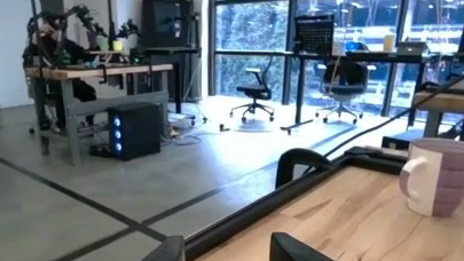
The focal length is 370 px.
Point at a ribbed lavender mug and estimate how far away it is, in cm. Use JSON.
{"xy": [438, 171], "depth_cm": 51.2}
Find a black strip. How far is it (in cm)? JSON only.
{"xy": [89, 203], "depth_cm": 256.0}
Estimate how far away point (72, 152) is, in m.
3.186
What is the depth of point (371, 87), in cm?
427.2
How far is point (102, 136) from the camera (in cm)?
359.7
